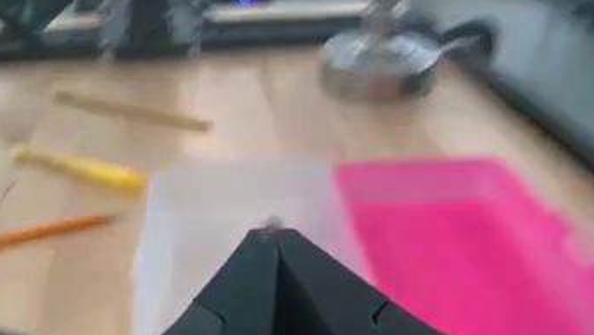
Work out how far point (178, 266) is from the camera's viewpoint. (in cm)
I'd say 37 centimetres.
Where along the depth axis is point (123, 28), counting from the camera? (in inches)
27 inches.
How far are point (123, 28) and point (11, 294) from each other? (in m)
Straight line: 0.43 metres.
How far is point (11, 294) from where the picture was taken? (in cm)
The camera is 34 centimetres from point (11, 294).
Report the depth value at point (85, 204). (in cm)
42 centimetres.
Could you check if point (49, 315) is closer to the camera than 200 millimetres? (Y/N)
N
